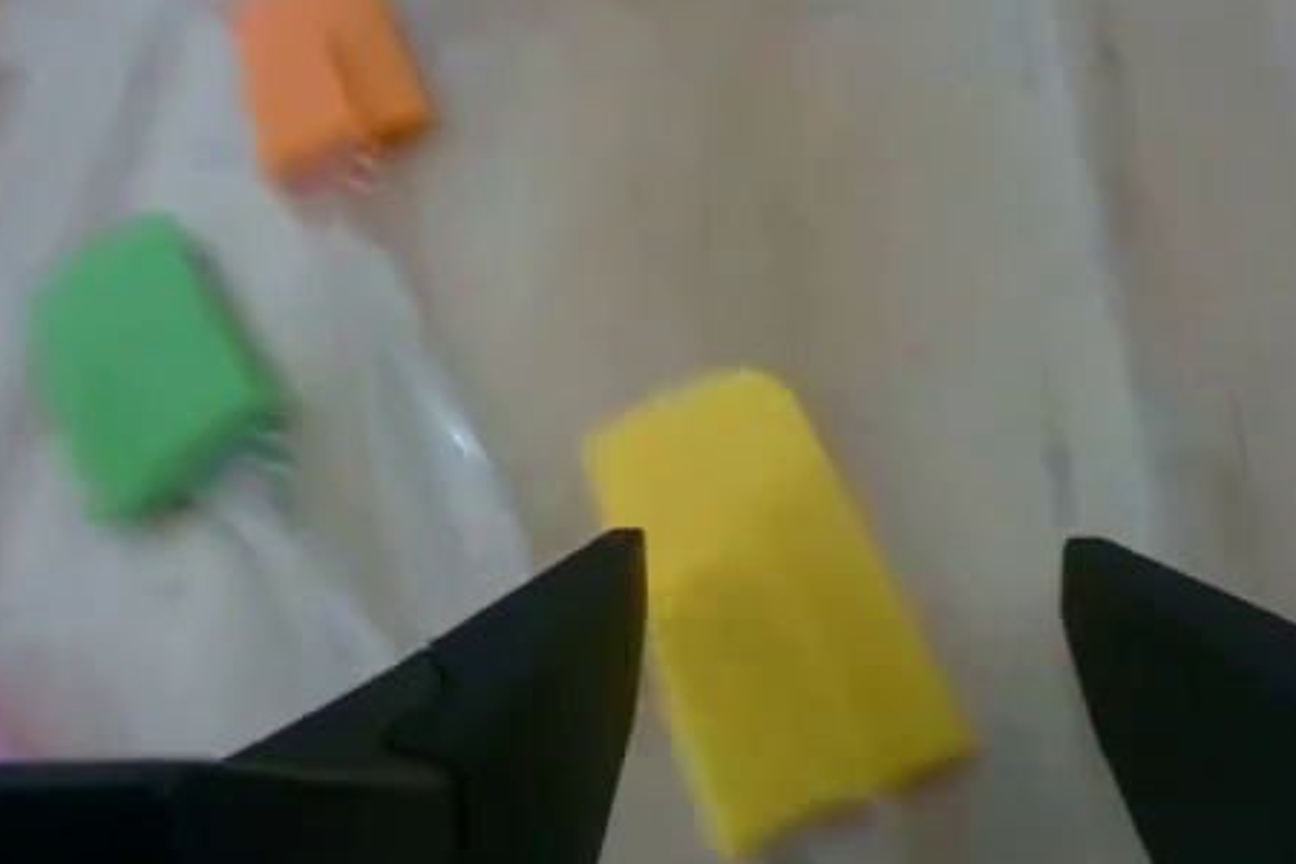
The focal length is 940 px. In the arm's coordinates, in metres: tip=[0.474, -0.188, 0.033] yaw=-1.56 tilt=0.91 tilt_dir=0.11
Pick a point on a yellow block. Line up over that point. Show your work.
Yellow block: at (770, 606)
Spot straight below the gripper: (860, 590)
Gap right in the image ≈ -0.011 m
Gap up in the image ≈ -0.002 m
Image right, in the arm's axes = (cos(yaw), sin(yaw)) = (cos(-1.56), sin(-1.56)) = (0.011, -1.000)
Image up, in the arm's axes = (-sin(yaw), cos(yaw)) = (1.000, 0.011)
Move = gap right · image right + gap up · image up = -0.011 · (0.011, -1.000) + (-0.002) · (1.000, 0.011) = (-0.002, 0.011) m
New position = tip + move = (0.474, -0.188) + (-0.002, 0.011) = (0.472, -0.177) m
Distance to move = √((-0.002)² + 0.011²) = 0.011 m
Lined up before moving (within 0.02 m)? 0.011 < 0.02, so yes
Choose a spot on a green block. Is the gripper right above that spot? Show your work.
Green block: at (148, 361)
Spot straight below the gripper: (860, 590)
Gap right in the image ≈ -0.114 m
Gap up in the image ≈ 0.044 m
Image right, in the arm's axes = (cos(yaw), sin(yaw)) = (cos(-1.56), sin(-1.56)) = (0.011, -1.000)
Image up, in the arm's axes = (-sin(yaw), cos(yaw)) = (1.000, 0.011)
Move = gap right · image right + gap up · image up = -0.114 · (0.011, -1.000) + 0.044 · (1.000, 0.011) = (0.043, 0.114) m
New position = tip + move = (0.474, -0.188) + (0.043, 0.114) = (0.517, -0.074) m
Distance to move = √(0.043² + 0.114²) = 0.122 m
Lined up (within 0.02 m)? 0.122 ≥ 0.02, so no
